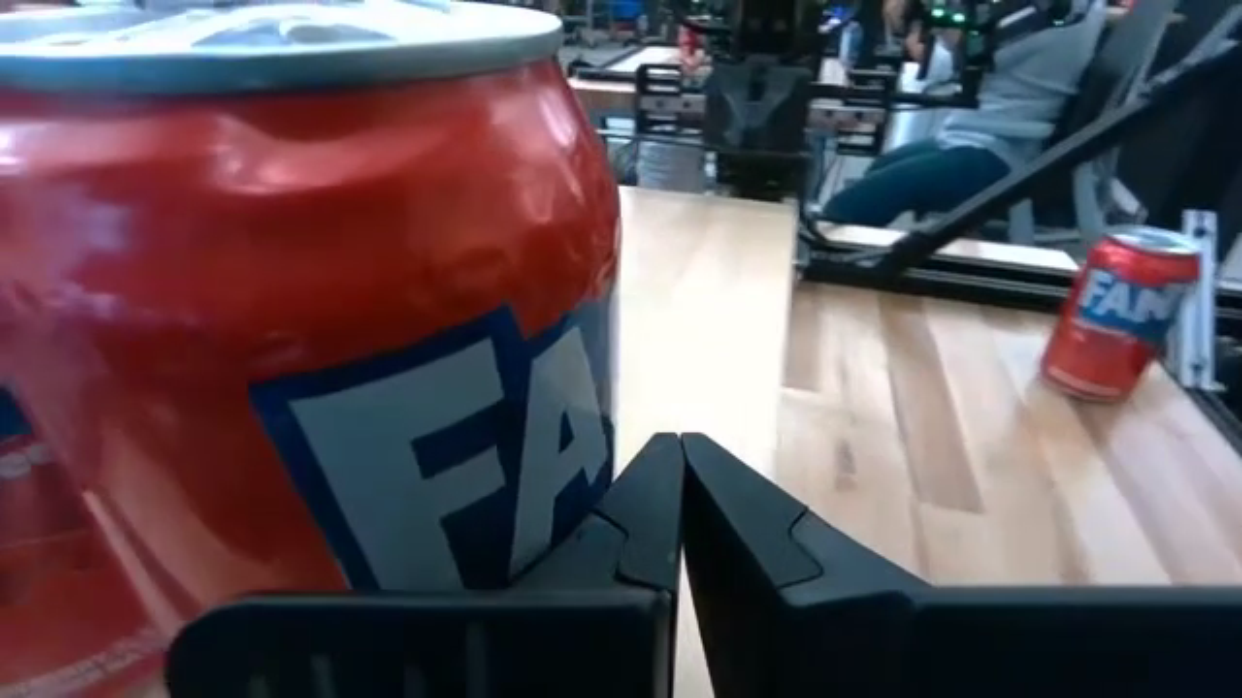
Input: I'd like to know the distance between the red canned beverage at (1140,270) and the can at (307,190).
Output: They're about 53.2 cm apart.
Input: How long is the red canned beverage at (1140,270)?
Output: I'd say 13.0 cm.
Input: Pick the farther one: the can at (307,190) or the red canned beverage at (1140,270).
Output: My answer is the red canned beverage.
